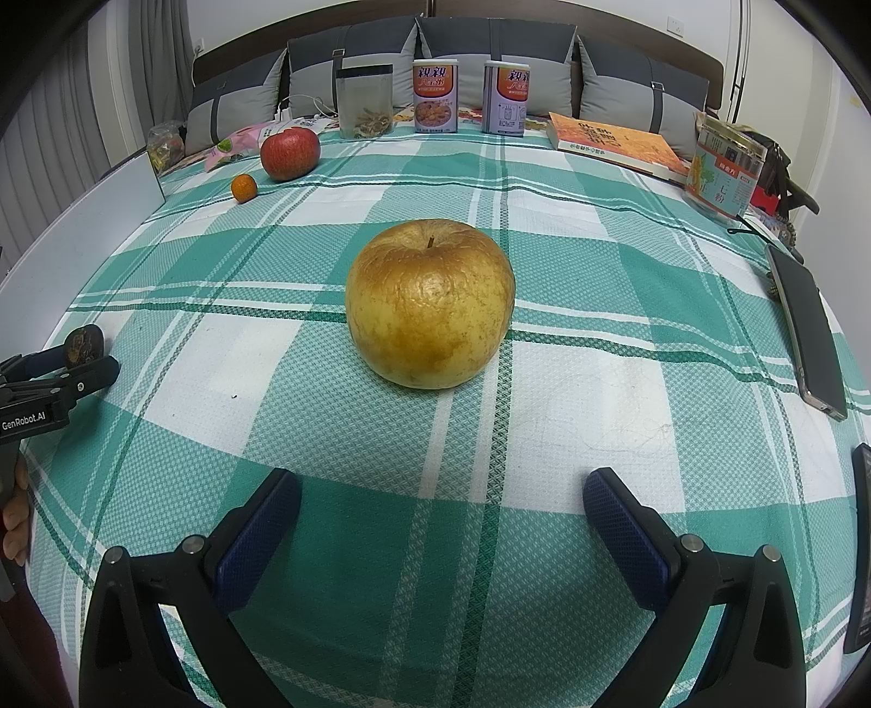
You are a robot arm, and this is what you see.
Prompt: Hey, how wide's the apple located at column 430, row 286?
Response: Close to 0.059 meters.

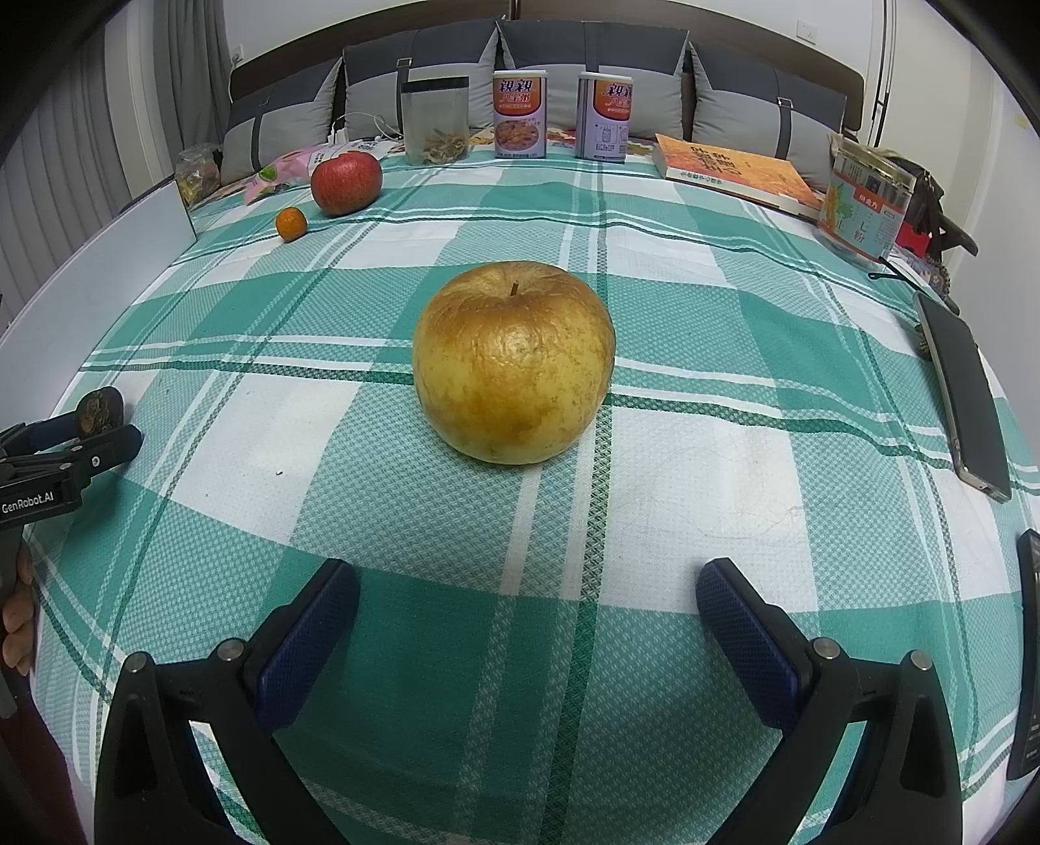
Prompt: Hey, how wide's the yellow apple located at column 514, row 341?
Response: Close to 0.059 meters.

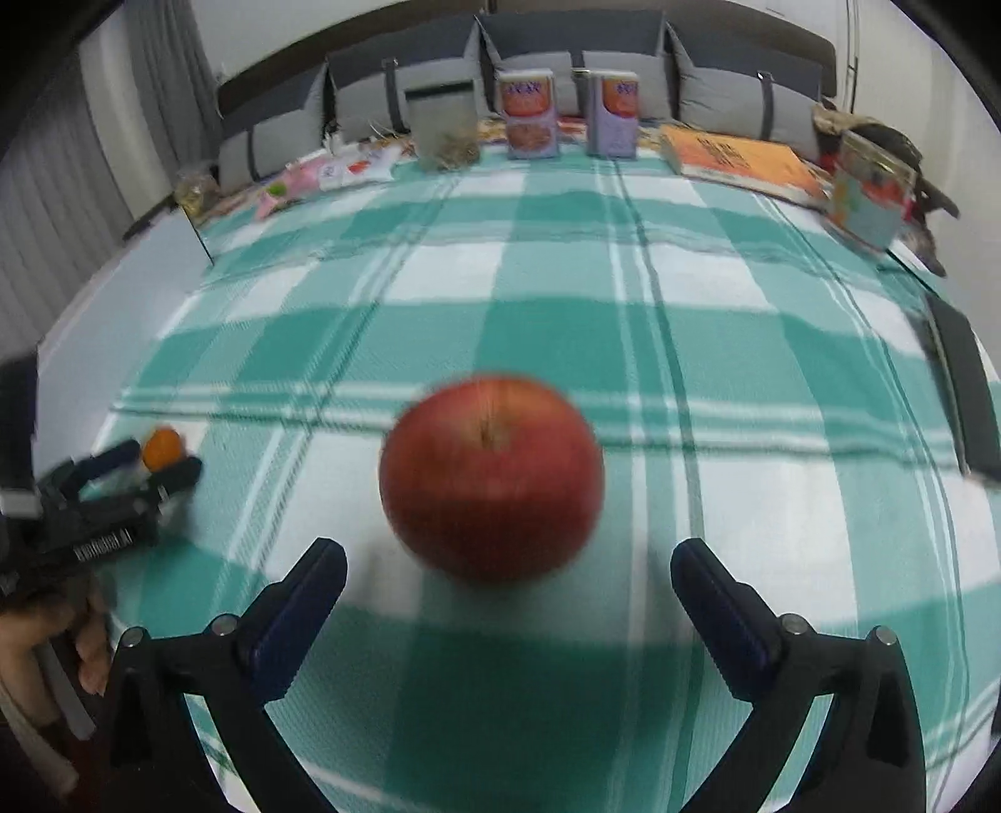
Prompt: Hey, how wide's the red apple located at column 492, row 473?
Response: Close to 0.062 meters.

